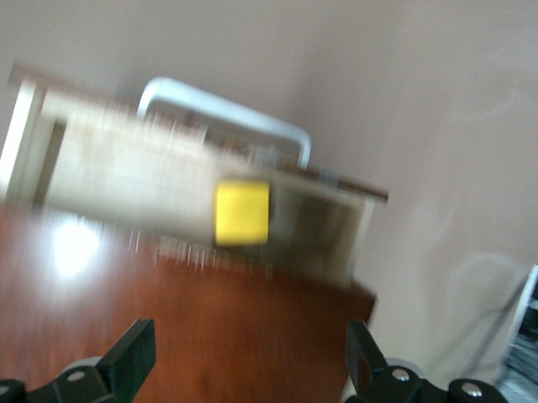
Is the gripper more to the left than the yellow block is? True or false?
false
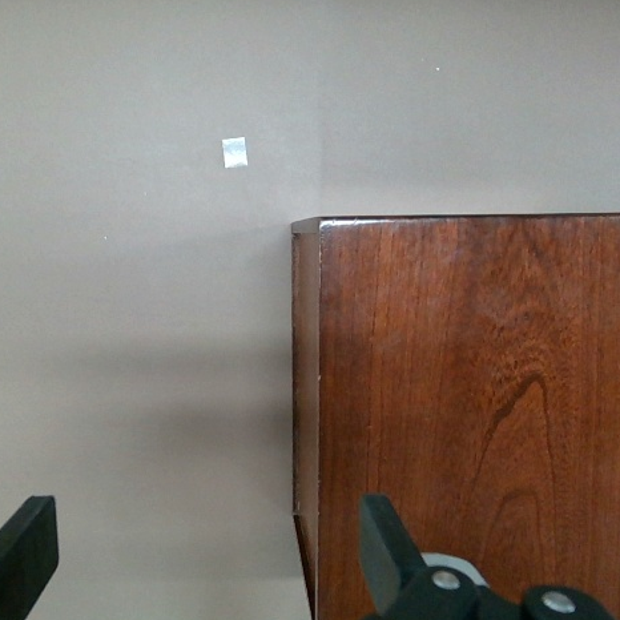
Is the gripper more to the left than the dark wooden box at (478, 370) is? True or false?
true
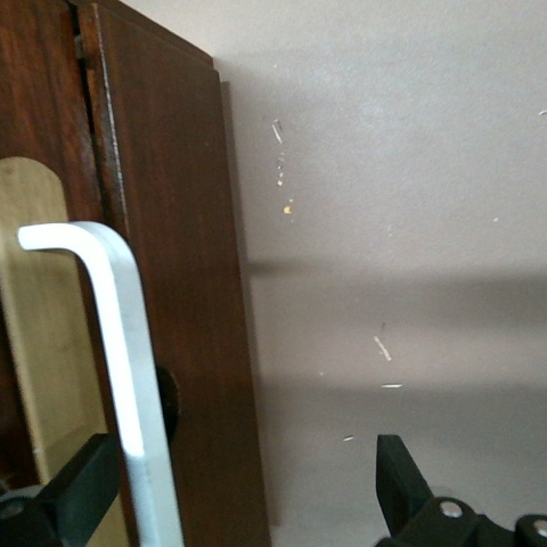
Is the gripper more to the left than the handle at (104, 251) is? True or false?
false
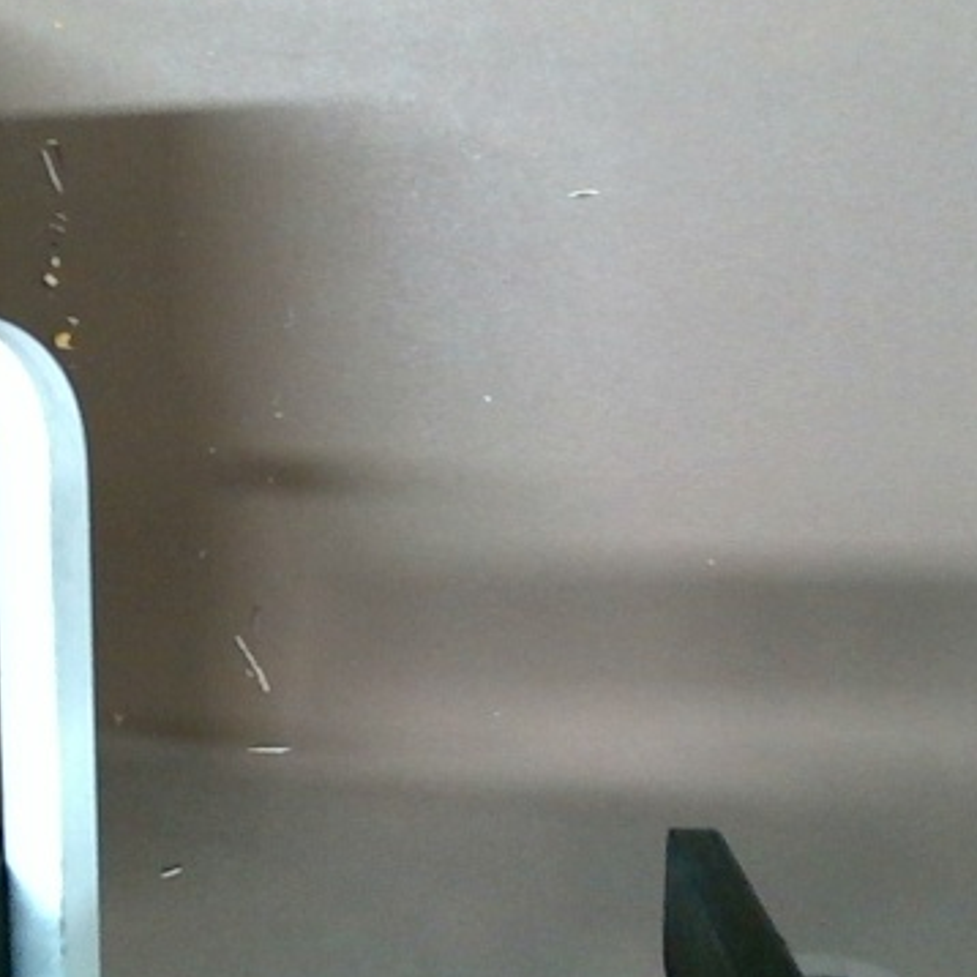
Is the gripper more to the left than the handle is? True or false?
false
